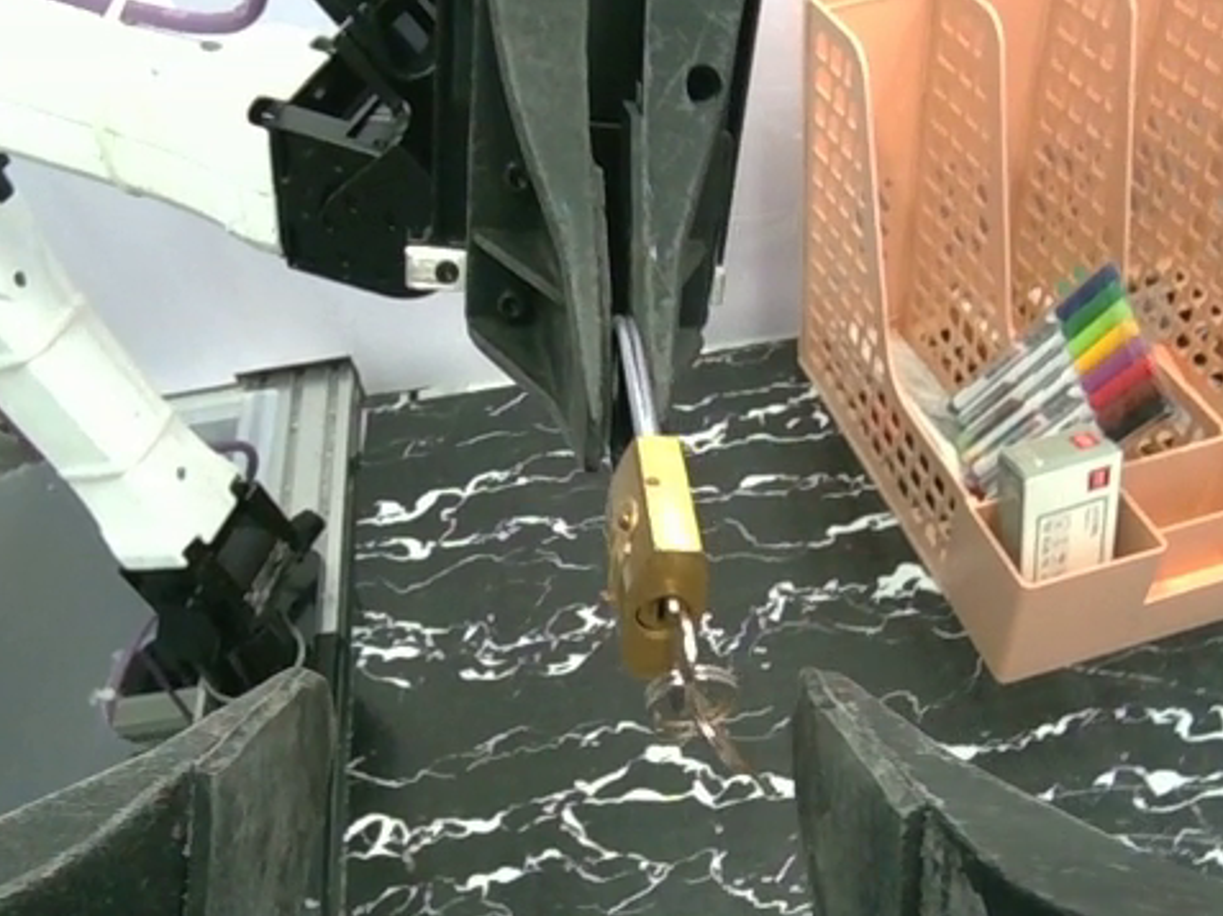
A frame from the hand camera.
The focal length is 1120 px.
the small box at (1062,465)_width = 2.4in
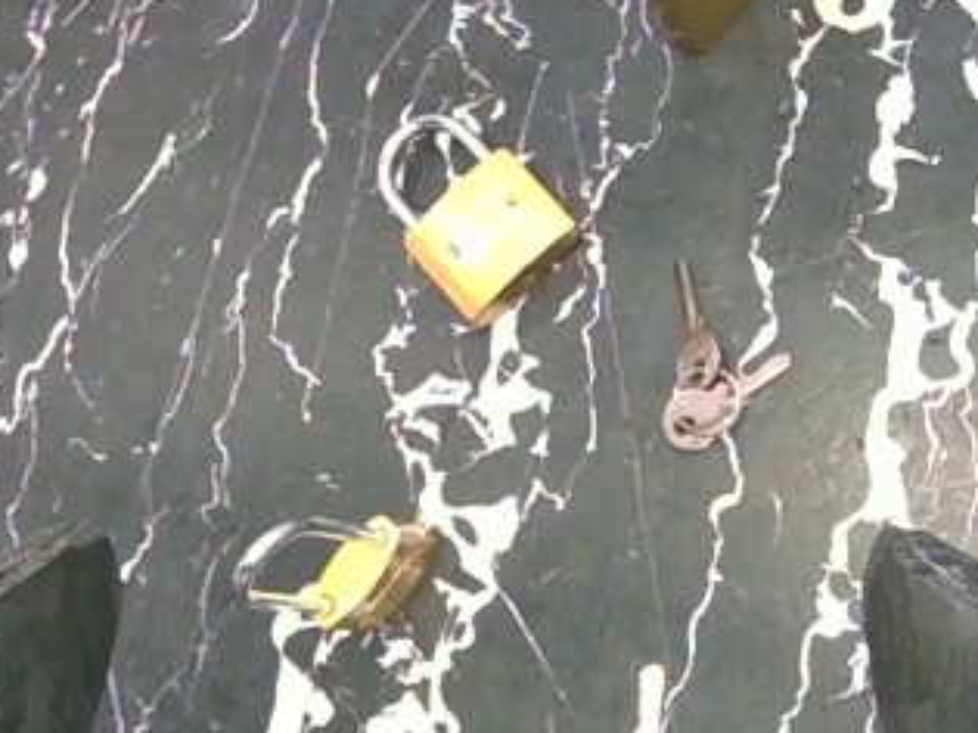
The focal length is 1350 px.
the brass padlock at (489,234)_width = 1.4in
